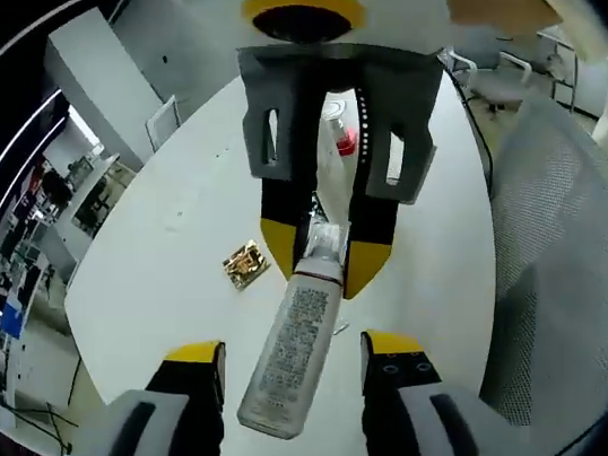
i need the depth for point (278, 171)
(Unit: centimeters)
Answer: 11.2 cm.
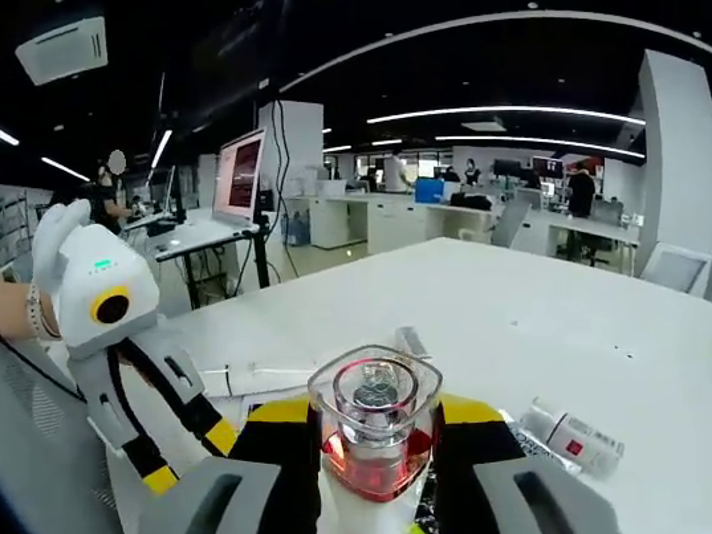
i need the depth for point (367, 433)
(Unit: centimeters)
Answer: 7.9 cm.
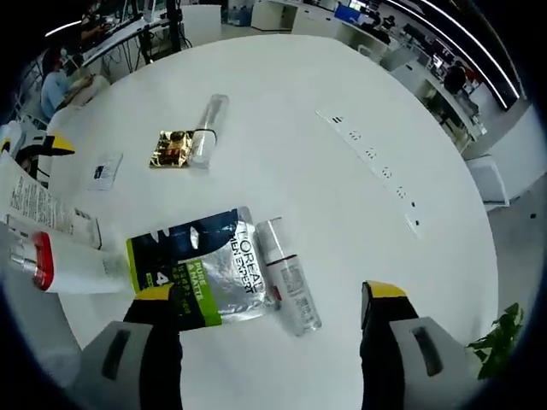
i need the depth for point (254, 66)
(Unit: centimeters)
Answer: 32.1 cm.
